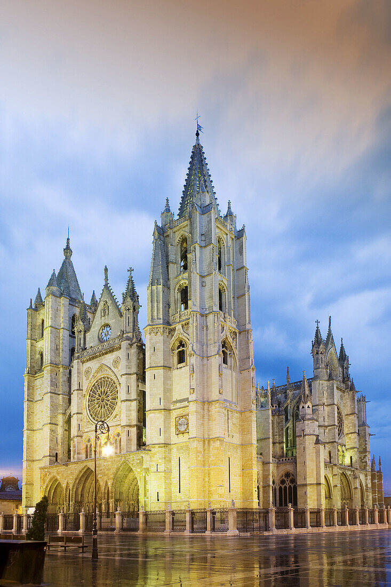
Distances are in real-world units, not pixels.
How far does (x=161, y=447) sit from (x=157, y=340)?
8.44m

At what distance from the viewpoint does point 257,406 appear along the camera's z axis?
58688 mm

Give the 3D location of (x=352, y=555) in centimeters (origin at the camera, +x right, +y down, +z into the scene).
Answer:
(529, 880, 1858)

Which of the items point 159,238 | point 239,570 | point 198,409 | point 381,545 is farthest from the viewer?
point 159,238

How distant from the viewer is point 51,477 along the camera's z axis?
5112 centimetres

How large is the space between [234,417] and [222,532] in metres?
11.6

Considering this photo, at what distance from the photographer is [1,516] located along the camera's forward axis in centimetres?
4397

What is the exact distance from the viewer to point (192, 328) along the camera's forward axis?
1695 inches

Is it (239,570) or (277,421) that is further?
(277,421)

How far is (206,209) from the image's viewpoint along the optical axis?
4762 centimetres

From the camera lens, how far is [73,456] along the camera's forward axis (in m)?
49.6

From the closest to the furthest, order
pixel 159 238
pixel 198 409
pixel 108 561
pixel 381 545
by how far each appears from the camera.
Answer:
pixel 108 561 < pixel 381 545 < pixel 198 409 < pixel 159 238

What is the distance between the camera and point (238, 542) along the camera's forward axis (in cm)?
2688

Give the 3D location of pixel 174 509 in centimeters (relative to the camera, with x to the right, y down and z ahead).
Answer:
(-150, 1561, 3988)

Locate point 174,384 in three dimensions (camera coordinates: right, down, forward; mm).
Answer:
(-1666, 7282, 44250)

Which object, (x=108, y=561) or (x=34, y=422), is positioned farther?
(x=34, y=422)

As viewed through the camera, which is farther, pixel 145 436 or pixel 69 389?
pixel 69 389

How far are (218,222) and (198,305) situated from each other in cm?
885

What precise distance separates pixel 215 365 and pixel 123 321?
10.4 meters

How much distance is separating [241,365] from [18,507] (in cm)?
4332

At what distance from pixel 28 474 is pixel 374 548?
4212 centimetres

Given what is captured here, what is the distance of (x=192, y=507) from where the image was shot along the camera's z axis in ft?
129

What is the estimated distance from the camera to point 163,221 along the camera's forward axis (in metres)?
51.1
